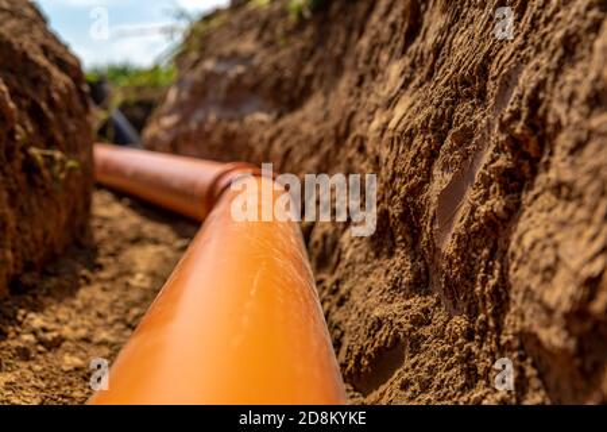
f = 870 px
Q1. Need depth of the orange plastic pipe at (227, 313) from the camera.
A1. Around 1.99 meters

